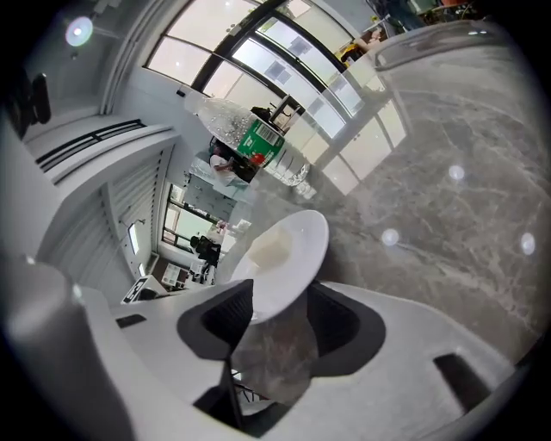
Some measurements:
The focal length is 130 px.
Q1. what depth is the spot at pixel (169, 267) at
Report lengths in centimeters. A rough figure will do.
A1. Close to 474 centimeters.

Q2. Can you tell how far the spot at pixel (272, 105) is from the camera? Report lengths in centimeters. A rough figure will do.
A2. Estimated at 250 centimeters.

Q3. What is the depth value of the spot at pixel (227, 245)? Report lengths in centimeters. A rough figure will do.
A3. 47 centimeters, roughly.

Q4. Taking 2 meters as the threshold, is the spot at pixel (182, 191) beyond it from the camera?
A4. Yes.

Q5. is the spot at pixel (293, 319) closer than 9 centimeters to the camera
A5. No.

